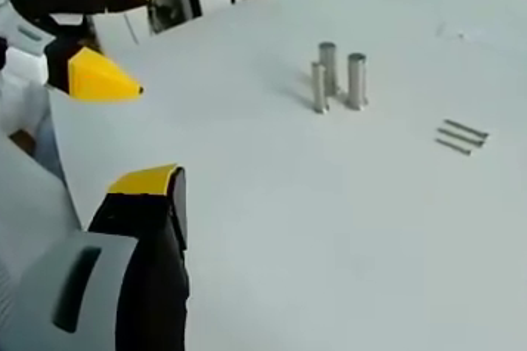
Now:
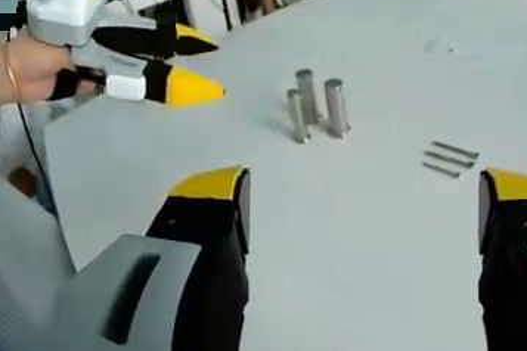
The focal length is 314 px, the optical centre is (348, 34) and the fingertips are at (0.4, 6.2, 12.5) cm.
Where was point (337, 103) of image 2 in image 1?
[358, 77]
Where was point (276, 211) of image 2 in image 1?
[297, 179]
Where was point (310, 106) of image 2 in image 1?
[331, 79]
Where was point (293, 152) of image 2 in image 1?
[311, 122]
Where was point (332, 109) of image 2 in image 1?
[353, 83]
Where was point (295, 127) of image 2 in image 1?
[316, 98]
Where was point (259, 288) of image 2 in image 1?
[276, 260]
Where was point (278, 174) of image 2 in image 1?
[296, 143]
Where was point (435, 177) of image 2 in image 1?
[447, 154]
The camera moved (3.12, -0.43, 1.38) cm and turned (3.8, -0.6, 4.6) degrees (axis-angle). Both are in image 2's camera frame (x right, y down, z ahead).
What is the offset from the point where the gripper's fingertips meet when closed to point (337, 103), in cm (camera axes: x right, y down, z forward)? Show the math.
Match in image 1: (358, 77)
Lens distortion: small
Corrected for the turn = (358, 77) rotated by (-3.8, 0.6, -4.6) degrees = (366, 97)
Disparity in x = 366 - 337 = 29 px
Pixels from centre = 366 - 348 = 18 px
Depth = (focal length * move right - pixels from centre * move ahead) / disparity = (314 * 3.12 - 18 * 1.38) / 29 = (979.68 - 24.84) / 29 = 954.84 / 29 = 32.9 cm
Right of the camera ≈ -1.2 cm
Down from the camera ≈ 7.4 cm
Offset = (right, down, depth) - fingertips = (-1.2, 7.4, 32.9) - (0.4, 6.2, 12.5) = (-1.6, 1.2, 20.4) cm
Is that point where the fingertips would close? no
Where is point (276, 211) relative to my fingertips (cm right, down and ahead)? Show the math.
Match in image 1: (297, 179)
Lens distortion: too large to triangulate
Depth by eye ≈ 24.1 cm
Right of the camera ≈ -6.3 cm
Down from the camera ≈ 15.7 cm
Offset = (right, down, depth) - fingertips = (-6.3, 15.7, 24.1) - (0.4, 6.2, 12.5) = (-6.7, 9.5, 11.6) cm
Is that point where the fingertips would close? no
